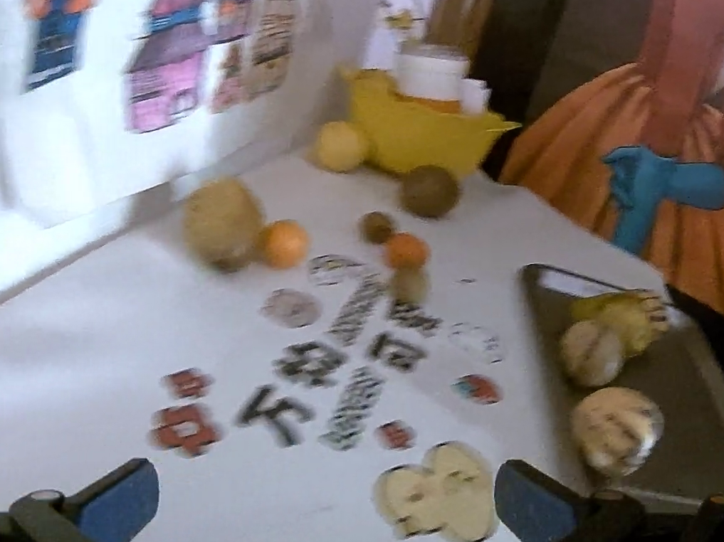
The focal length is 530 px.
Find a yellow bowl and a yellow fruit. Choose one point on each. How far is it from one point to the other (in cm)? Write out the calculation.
Yellow bowl: pixel (421, 128), depth ≈ 52.1 cm
Yellow fruit: pixel (339, 146), depth ≈ 53.3 cm
Gap across the image ≈ 8.8 cm
Depth gap = 53.3 - 52.1 = 1.2 cm
Total distance = √(gap across the image² + depth gap²) = √(8.8² + 1.2²) = 8.9 cm
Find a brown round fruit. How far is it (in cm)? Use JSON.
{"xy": [430, 190], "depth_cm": 49.7}
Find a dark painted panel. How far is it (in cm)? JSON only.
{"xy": [713, 57], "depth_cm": 62.0}
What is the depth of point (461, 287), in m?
0.42
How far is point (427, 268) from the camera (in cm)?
42.8
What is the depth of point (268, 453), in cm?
23.7
